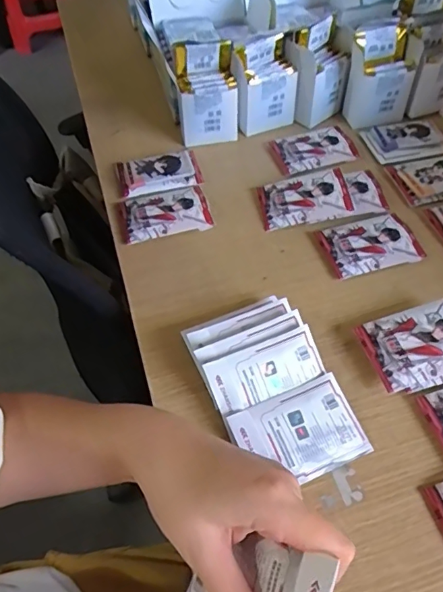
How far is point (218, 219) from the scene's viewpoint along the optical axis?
23.42 inches

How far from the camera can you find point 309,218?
0.578 m

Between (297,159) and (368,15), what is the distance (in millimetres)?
233

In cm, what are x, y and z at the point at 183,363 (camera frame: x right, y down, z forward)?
(-3.7, 6.5, 46.0)

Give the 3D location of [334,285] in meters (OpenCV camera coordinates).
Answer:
(0.121, -0.011, 0.521)

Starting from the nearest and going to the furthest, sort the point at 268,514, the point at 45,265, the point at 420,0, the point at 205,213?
the point at 268,514, the point at 45,265, the point at 205,213, the point at 420,0

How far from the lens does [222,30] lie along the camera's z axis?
0.733 meters

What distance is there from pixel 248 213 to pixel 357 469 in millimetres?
329

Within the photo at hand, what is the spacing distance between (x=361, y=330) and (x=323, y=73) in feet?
1.272

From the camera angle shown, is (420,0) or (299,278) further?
(420,0)

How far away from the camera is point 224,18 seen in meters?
0.732

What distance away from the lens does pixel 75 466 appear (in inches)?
12.40

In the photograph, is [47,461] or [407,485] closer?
[47,461]

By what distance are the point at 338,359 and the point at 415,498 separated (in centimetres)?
13.7

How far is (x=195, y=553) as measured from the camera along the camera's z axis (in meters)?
0.236

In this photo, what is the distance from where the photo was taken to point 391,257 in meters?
0.537

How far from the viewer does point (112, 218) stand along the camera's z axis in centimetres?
60.8

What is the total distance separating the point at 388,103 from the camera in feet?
2.245

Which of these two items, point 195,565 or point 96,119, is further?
point 96,119

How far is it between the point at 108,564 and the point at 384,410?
0.321 meters

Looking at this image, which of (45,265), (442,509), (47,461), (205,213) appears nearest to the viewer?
(47,461)

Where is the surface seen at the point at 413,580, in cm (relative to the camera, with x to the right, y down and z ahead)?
(14.0, 20.7, 34.0)
